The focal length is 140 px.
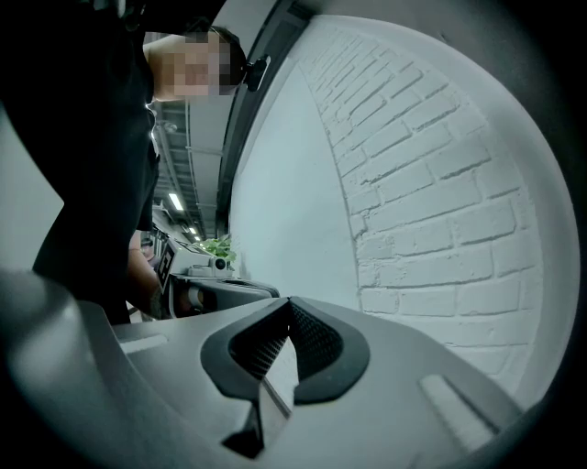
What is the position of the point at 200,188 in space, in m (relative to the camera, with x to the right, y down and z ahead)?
(-2.179, -1.030, 2.792)

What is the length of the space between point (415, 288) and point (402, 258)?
6.6cm

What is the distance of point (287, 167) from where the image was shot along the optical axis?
68.8 cm

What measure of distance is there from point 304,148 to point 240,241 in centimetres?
139.9

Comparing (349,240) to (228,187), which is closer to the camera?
(349,240)

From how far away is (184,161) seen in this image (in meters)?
2.19

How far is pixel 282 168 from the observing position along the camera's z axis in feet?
2.41

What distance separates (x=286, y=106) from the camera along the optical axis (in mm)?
752

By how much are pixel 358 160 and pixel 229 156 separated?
2.58 meters

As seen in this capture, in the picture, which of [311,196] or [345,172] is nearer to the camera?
[345,172]

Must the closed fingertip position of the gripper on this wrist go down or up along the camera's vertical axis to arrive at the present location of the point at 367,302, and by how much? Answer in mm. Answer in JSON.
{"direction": "down", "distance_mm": 124}

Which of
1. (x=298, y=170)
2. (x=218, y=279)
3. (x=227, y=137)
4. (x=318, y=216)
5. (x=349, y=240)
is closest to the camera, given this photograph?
(x=218, y=279)

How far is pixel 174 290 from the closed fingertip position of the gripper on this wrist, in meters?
0.14

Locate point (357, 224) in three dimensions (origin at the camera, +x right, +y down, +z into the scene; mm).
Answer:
(166, -20, 344)

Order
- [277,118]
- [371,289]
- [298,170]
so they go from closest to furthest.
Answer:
[371,289], [298,170], [277,118]

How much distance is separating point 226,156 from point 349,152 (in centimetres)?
250.9

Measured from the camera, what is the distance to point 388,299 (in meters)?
0.26

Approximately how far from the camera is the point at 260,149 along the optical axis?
1183 millimetres

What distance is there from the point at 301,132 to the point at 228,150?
6.850 feet

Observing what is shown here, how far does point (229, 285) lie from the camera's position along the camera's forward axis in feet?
0.45

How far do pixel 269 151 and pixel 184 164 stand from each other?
257.3cm

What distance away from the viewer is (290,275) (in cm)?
62.0

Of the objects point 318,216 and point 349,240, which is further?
point 318,216

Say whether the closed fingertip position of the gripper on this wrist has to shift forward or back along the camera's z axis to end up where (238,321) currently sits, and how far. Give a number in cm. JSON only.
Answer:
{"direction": "back", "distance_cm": 4.4}

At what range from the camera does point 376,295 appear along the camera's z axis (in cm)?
28.5

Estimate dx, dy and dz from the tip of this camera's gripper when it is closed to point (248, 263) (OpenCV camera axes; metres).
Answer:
(-0.449, 0.256, 1.215)

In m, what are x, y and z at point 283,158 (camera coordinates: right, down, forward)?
(-0.057, -0.425, 0.733)
